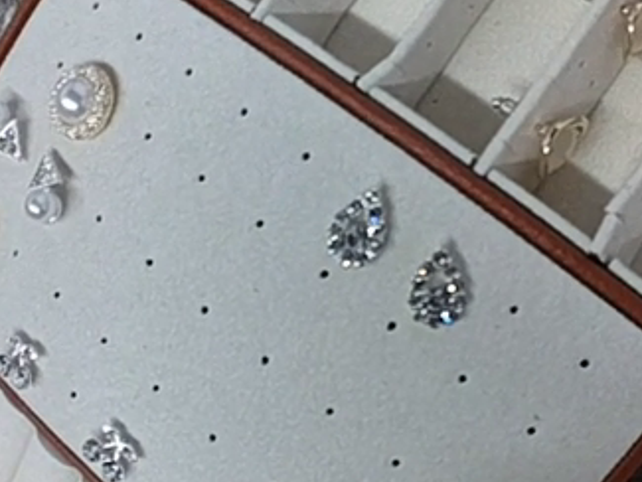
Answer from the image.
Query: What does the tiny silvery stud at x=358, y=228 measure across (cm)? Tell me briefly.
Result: About 1.1 cm across.
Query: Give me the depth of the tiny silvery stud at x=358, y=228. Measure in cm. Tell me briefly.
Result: 11.1 cm.
